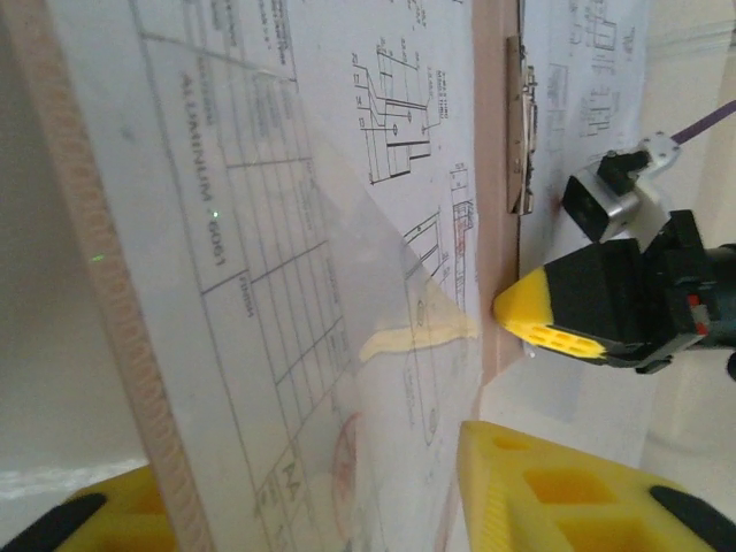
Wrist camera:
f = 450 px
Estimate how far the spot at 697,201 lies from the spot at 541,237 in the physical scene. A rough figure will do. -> The distance is about 50 centimetres.
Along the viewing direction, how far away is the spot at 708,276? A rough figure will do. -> About 21 centimetres.
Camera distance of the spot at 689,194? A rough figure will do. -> Around 61 centimetres.
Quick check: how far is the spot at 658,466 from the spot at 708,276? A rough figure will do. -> I get 61 centimetres.
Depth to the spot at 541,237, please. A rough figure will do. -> Somewhere near 31 centimetres.
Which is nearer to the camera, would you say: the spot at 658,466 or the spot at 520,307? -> The spot at 520,307 is the nearer one.
